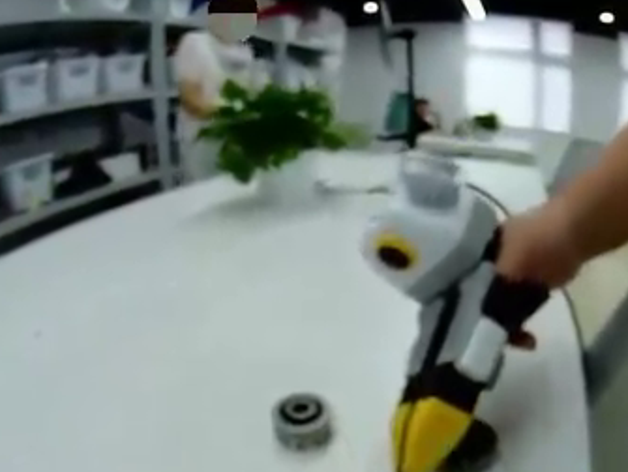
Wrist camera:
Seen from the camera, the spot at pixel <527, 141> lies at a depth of 4.542 metres.
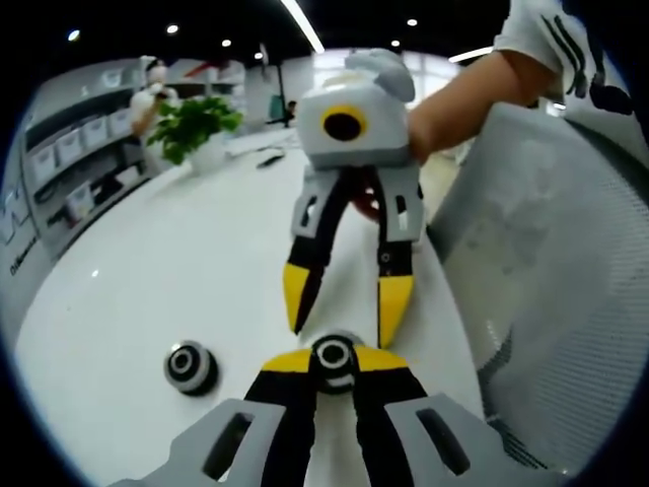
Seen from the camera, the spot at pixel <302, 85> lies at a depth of 4.003 metres.
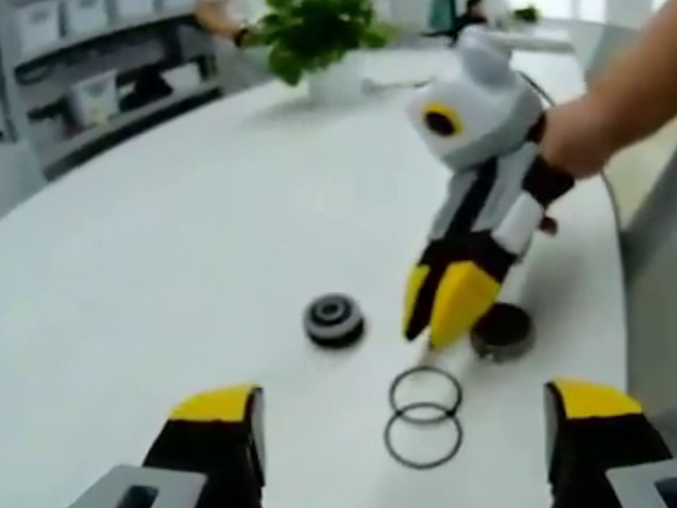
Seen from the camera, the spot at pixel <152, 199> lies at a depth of 0.545 metres.
